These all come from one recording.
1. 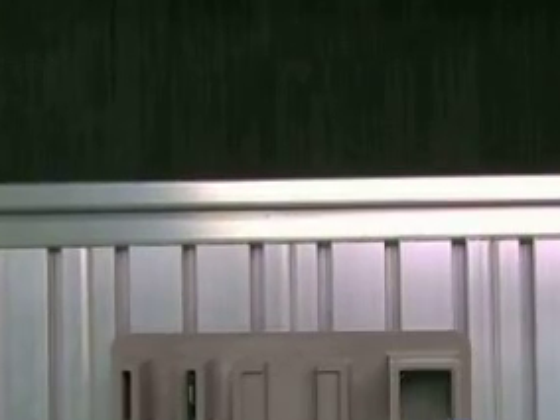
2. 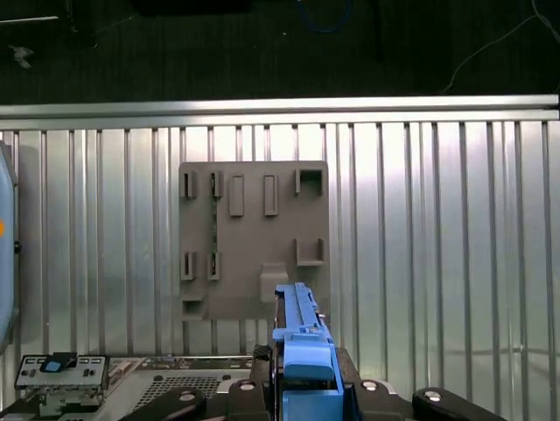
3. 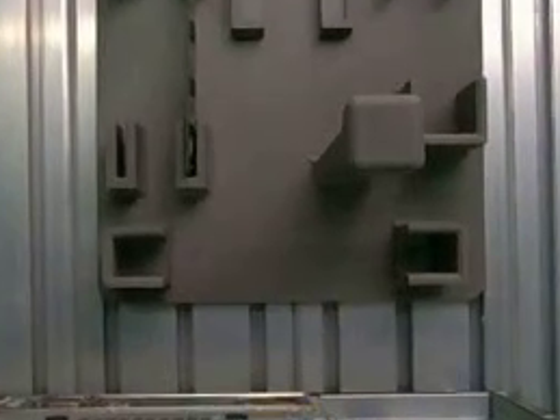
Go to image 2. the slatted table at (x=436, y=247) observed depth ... 488 mm.
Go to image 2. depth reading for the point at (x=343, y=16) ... 1298 mm.
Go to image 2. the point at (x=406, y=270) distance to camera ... 488 mm.
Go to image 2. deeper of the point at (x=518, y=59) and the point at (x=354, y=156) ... The point at (x=518, y=59).
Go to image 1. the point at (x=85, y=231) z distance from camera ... 482 mm.
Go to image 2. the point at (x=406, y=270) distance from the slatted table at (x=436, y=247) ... 55 mm.
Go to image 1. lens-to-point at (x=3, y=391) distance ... 481 mm.
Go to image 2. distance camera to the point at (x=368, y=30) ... 1301 mm.
